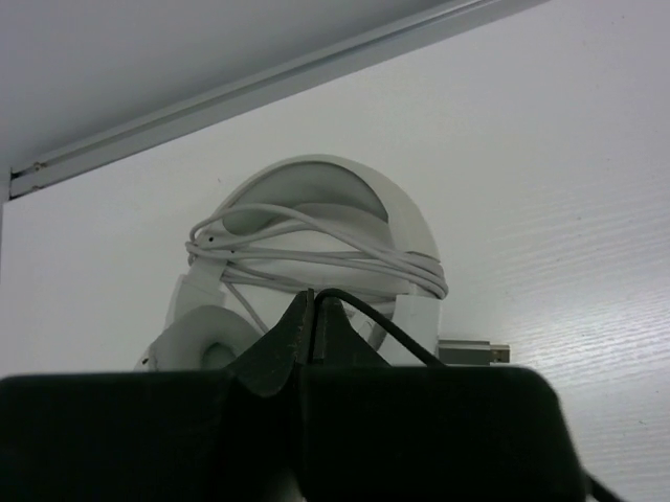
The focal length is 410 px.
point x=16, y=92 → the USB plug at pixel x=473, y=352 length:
458 mm
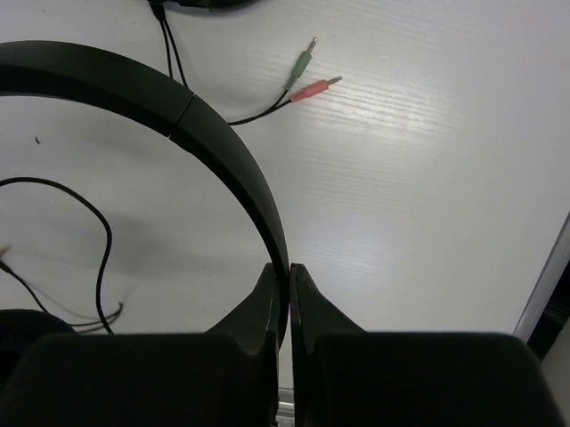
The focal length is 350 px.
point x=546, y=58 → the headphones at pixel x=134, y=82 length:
338 mm
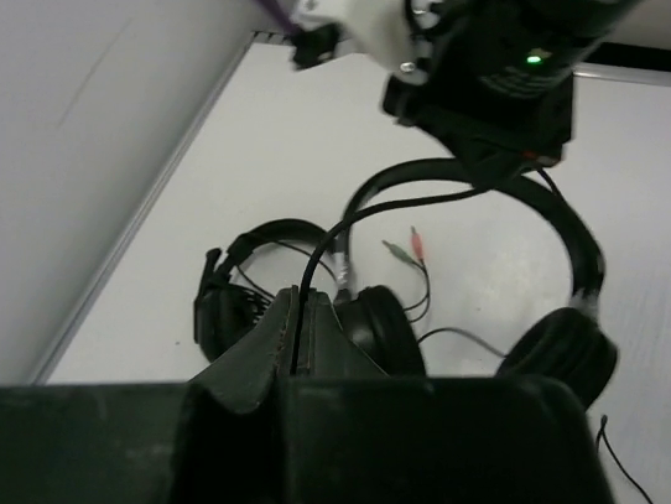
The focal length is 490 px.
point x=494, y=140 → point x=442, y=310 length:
273 mm
